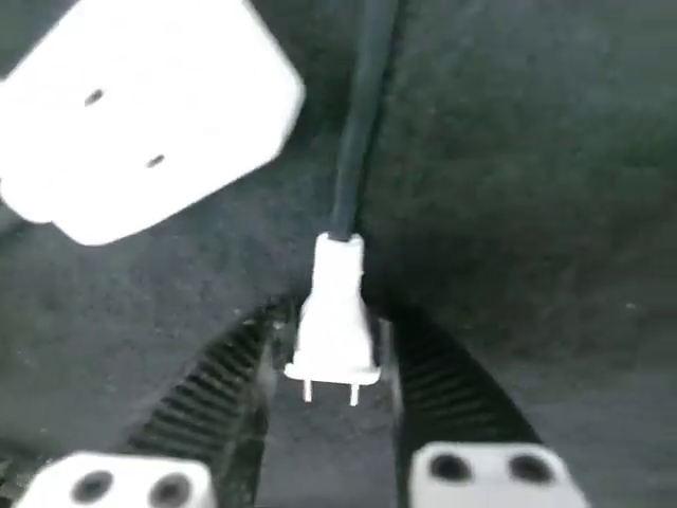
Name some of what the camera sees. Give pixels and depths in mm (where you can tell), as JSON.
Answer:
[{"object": "socket", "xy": [148, 127]}, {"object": "white two-prong plug", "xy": [336, 318], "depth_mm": 105}]

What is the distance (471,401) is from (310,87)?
65mm

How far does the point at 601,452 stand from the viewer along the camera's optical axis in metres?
0.144

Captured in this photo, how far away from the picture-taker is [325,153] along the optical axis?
0.088 m

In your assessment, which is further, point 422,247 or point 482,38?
point 422,247

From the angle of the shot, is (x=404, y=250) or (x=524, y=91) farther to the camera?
(x=404, y=250)

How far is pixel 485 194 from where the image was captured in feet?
0.292

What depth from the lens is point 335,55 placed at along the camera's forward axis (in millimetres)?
76

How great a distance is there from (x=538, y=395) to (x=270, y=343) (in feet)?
0.242

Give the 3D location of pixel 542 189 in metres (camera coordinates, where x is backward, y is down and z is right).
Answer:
(-0.087, -0.012, 0.035)

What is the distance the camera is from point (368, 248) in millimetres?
101

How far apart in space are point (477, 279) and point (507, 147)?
0.105ft

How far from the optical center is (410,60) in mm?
75

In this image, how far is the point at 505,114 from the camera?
7.9 cm

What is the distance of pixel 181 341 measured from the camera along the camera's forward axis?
13.2 centimetres

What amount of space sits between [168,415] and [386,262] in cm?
5.2

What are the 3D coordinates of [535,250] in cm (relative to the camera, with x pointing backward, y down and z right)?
(-9.6, -0.1, 3.8)

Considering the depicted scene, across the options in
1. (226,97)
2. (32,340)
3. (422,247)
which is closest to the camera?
(226,97)
